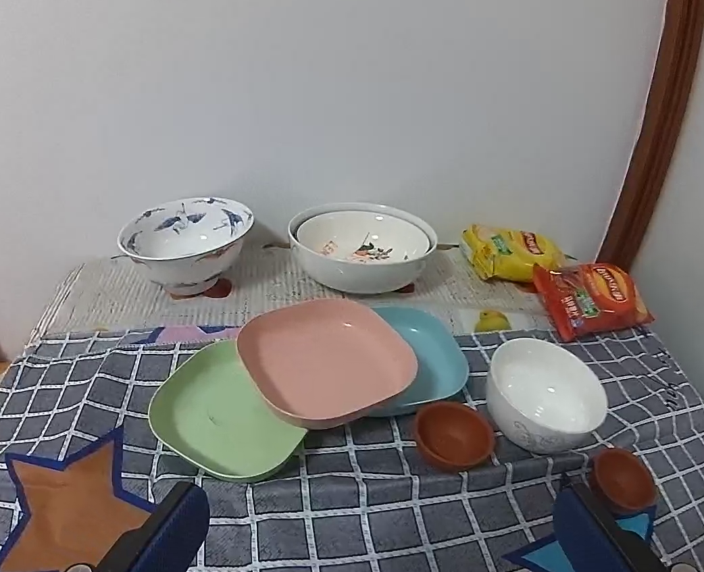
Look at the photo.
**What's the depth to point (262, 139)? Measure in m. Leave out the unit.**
0.57

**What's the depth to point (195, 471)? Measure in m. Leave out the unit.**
0.29

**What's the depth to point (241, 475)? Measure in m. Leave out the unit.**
0.30

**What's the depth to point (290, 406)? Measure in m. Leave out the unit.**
0.33

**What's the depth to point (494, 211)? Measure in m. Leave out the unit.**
0.69

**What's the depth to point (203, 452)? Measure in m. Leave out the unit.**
0.32

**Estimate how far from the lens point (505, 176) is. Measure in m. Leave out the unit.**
0.66

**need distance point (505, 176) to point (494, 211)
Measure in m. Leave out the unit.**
0.07

